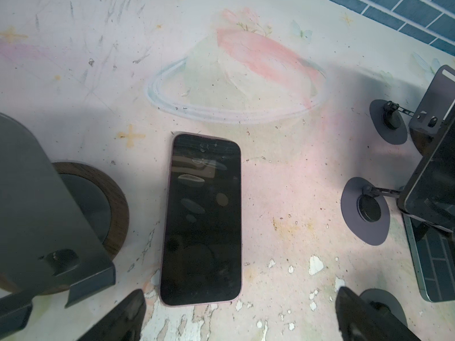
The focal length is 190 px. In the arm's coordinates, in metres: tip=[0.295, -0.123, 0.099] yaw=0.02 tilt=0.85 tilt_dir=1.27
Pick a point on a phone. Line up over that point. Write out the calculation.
Phone: pixel (201, 251)
Where the gripper would land: (204, 279)
Offset right in the image: about -0.004 m
Offset up in the image: about 0.022 m
Image right, in the arm's axes = (cos(yaw), sin(yaw)) = (cos(0.02), sin(0.02)) = (1.000, 0.020)
Image up, in the arm's axes = (-sin(yaw), cos(yaw)) = (-0.020, 1.000)
Move = offset right * image right + offset up * image up = -0.004 * (1.000, 0.020) + 0.022 * (-0.020, 1.000) = (-0.004, 0.022) m
Target = tip + move = (0.295, -0.123) + (-0.004, 0.022) = (0.291, -0.101) m
Length of the move = sqrt((-0.004)^2 + 0.022^2) = 0.022 m
Lined up before the move (within 0.02 m)? 0.022 >= 0.02, so no
